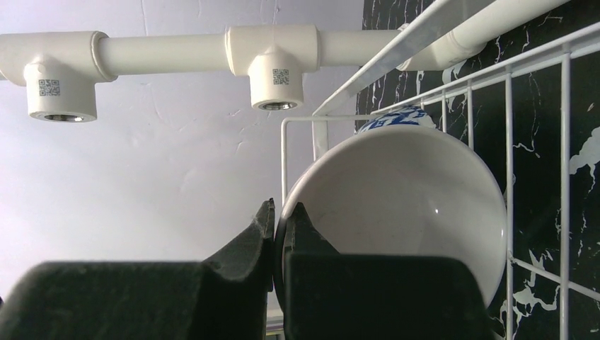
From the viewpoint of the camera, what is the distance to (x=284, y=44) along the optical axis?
20.6 cm

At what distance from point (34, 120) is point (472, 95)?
638 mm

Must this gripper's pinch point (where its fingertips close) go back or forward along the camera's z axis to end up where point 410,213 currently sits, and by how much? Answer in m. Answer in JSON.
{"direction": "forward", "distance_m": 0.021}

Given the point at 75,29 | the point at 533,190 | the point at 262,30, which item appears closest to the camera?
the point at 533,190

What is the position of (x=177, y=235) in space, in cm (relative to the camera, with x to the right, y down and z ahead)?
(-26.2, 13.2, 64.9)

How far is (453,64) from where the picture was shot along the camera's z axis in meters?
0.223

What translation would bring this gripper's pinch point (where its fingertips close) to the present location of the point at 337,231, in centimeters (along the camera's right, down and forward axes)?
(2.8, 1.4, 1.7)

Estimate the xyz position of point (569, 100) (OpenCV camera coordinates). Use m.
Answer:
(0.135, -0.036, 0.152)

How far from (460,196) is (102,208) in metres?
0.648

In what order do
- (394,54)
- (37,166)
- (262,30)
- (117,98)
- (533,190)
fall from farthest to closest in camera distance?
(37,166) → (117,98) → (262,30) → (533,190) → (394,54)

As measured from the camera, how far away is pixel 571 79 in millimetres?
153

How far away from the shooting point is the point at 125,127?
1.738 feet

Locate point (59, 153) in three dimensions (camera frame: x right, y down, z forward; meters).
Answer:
(-0.428, -0.035, 0.537)

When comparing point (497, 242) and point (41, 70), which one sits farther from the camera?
point (41, 70)

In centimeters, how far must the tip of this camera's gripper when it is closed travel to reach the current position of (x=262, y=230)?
4.6

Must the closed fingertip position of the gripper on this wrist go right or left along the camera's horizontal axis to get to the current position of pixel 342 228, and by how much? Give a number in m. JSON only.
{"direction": "right", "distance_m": 0.030}

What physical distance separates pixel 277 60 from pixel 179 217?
514 mm

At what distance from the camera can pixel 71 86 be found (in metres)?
0.200

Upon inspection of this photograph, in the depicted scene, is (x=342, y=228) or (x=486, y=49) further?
(x=486, y=49)

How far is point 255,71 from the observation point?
0.208 metres

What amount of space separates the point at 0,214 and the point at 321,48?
0.702 m

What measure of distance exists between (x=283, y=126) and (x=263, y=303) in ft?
0.700

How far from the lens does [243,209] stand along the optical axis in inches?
25.19

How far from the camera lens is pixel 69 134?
0.524m

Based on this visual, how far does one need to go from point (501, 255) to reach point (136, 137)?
1.845 ft

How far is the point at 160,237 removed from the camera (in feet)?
2.119
